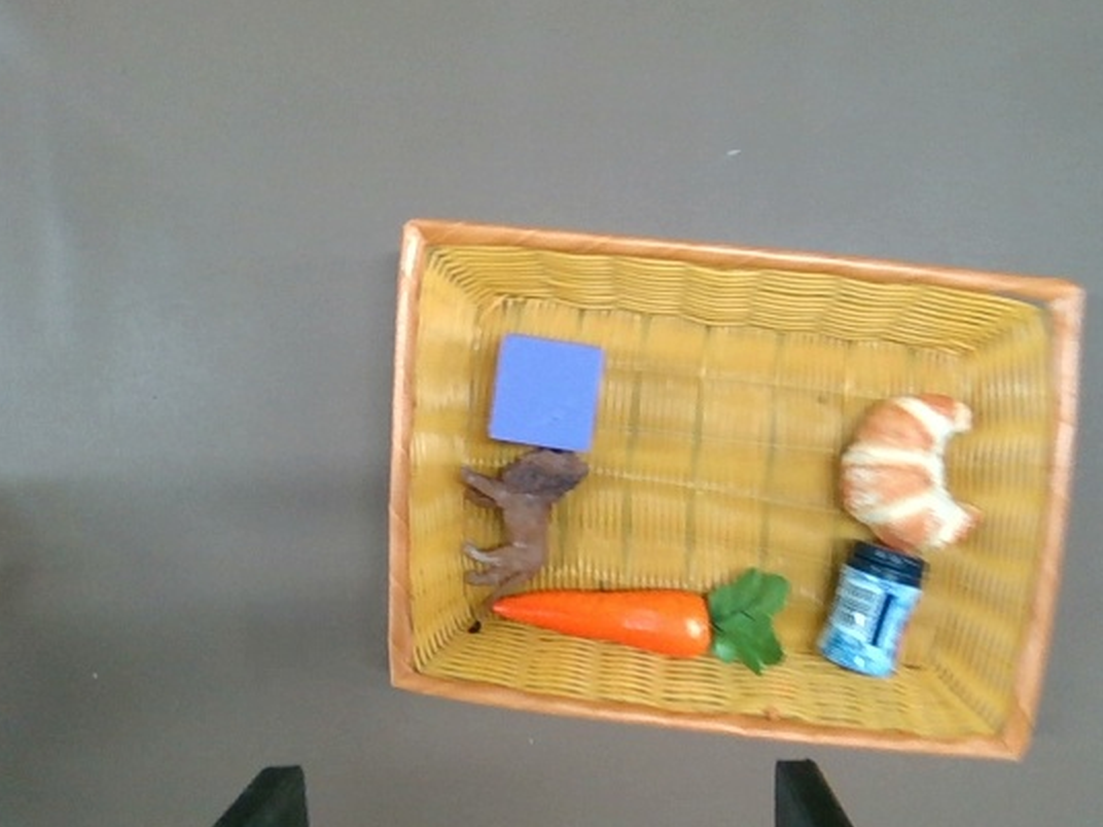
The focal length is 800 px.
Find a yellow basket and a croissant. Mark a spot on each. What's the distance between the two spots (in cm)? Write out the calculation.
Yellow basket: at (750, 356), depth ≈ 52.2 cm
Croissant: at (892, 465), depth ≈ 48.2 cm
Offset in the image plane ≈ 10.7 cm
Depth offset = 52.2 - 48.2 = 4.0 cm
Total distance = √(offset in the image plane² + depth offset²) = √(10.7² + 4.0²) = 11.4 cm
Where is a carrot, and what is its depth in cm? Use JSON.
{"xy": [723, 624], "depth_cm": 51.3}
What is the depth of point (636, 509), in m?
0.534
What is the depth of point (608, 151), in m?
0.513
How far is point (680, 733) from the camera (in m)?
0.544
